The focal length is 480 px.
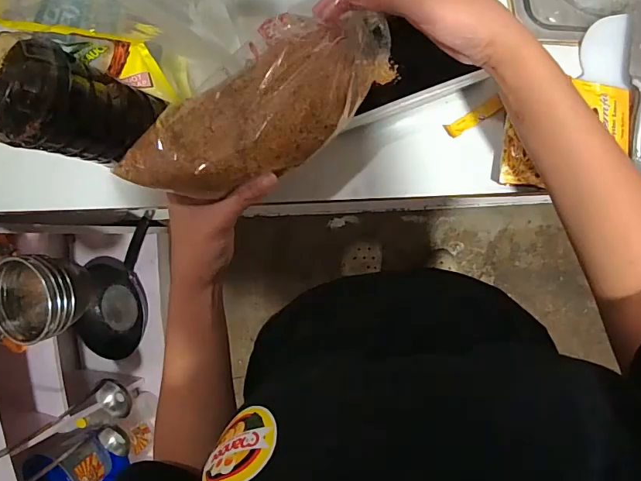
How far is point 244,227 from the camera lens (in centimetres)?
129.2

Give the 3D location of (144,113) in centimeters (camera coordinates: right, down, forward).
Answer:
(-15.6, -10.6, 38.5)

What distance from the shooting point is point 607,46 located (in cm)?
37.5

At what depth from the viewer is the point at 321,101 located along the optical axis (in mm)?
322

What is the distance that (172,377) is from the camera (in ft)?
1.238

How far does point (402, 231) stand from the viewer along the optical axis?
1292 mm

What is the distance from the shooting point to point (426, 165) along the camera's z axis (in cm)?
42.1

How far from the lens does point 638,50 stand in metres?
0.361

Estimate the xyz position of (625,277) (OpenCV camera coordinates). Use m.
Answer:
(0.202, 0.030, 0.271)

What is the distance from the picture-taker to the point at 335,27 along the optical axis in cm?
29.9

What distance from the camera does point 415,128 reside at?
41.9cm
